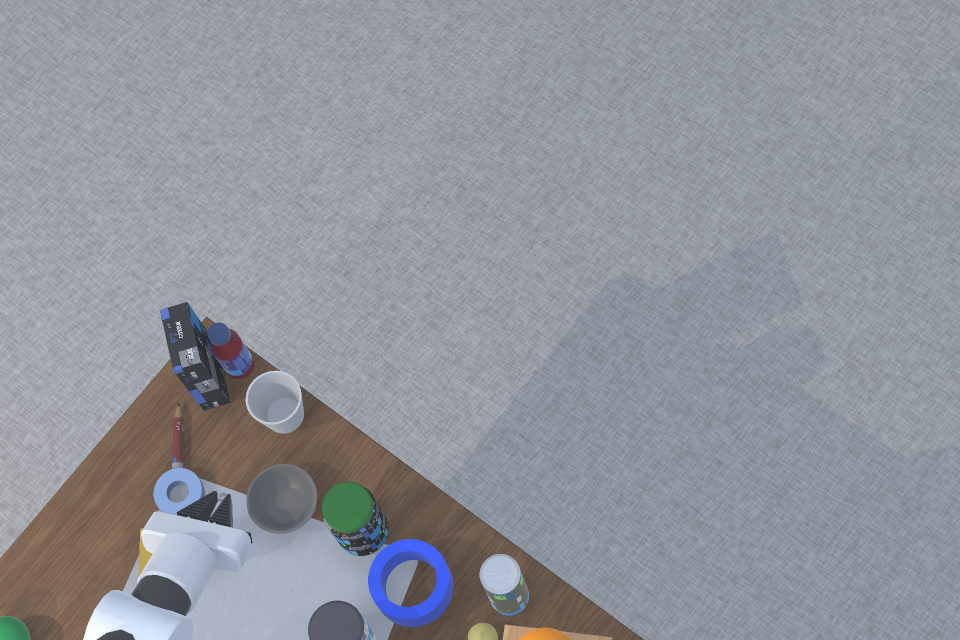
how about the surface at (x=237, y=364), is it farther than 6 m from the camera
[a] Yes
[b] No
[b] No

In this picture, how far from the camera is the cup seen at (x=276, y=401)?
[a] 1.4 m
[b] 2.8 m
[b] 2.8 m

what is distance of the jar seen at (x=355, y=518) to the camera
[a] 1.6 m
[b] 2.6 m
[b] 2.6 m

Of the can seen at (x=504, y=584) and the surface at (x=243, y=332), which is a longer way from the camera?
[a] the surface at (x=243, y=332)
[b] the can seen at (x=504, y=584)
[a] the surface at (x=243, y=332)

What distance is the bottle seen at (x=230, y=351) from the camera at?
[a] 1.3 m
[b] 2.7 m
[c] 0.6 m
[b] 2.7 m

